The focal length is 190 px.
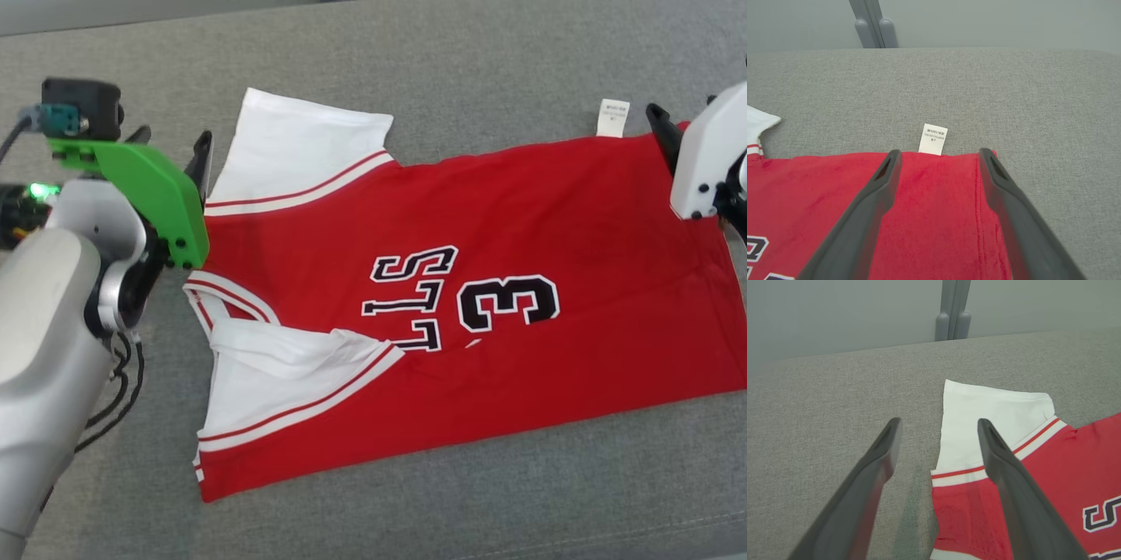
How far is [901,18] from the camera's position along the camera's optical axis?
515 millimetres

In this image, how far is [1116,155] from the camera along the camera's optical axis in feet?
0.745

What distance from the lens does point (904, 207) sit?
18.9 cm

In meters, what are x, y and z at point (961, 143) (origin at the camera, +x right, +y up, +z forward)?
(0.032, -0.004, 0.225)

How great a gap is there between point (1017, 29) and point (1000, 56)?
1.037 ft

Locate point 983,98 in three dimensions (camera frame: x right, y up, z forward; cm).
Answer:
(6.6, 5.4, 25.5)

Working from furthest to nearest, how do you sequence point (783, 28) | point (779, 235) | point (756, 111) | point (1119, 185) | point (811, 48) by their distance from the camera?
point (811, 48)
point (783, 28)
point (756, 111)
point (1119, 185)
point (779, 235)

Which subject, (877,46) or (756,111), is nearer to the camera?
(756,111)

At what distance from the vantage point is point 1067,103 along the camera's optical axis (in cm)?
25.6

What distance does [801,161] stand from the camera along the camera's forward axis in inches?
8.26

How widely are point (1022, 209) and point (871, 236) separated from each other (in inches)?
2.19

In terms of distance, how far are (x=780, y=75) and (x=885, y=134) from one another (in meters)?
0.196

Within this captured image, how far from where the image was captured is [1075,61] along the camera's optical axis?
29.8 centimetres

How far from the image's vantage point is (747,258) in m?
0.174

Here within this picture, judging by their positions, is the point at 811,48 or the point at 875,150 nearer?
the point at 875,150

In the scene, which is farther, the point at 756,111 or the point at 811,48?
the point at 811,48

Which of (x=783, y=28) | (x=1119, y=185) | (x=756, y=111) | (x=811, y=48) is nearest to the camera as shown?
(x=1119, y=185)

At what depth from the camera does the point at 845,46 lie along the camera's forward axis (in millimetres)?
596

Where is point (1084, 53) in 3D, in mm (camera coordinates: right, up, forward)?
(250, 144, 312)

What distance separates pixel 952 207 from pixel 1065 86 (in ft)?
0.767

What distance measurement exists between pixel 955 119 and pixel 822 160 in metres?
0.160

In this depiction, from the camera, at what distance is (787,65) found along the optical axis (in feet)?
0.941

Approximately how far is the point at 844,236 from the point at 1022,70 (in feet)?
0.996
